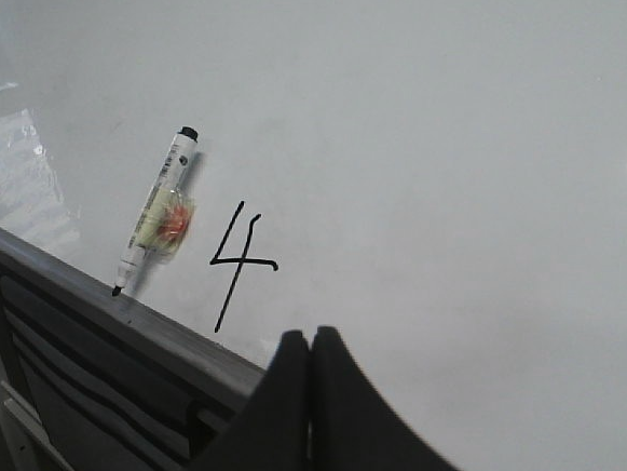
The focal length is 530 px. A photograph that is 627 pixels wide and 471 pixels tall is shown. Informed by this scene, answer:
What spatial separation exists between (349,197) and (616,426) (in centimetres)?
17.8

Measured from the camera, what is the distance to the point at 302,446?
0.073 m

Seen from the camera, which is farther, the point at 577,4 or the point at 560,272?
the point at 577,4

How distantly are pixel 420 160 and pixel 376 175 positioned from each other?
28mm

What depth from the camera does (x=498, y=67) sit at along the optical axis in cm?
29.8

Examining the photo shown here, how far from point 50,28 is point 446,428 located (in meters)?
0.610

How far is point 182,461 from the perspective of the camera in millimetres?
493

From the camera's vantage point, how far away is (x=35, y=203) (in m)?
0.514

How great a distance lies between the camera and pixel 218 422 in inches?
17.18

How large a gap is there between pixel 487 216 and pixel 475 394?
0.089 metres

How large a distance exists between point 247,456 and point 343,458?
0.012 metres

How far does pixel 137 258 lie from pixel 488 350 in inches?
9.75

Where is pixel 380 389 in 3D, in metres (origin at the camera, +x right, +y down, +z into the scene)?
(0.035, 0.079, 0.275)

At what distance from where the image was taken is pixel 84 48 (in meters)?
0.556

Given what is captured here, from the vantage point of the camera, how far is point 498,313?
0.257 m

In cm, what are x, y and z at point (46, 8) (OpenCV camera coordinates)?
(-31.9, -27.2, 63.3)

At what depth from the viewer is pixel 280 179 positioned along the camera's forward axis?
0.358m

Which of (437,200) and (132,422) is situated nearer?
(437,200)

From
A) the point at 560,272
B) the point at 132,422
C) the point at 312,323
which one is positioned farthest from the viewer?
the point at 132,422

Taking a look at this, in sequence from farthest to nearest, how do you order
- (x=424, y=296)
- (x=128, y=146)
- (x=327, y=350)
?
(x=128, y=146) → (x=424, y=296) → (x=327, y=350)

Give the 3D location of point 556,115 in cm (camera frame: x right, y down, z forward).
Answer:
(12.5, -6.2, 27.3)

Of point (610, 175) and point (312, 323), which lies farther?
point (312, 323)

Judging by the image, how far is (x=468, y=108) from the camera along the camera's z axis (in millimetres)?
300
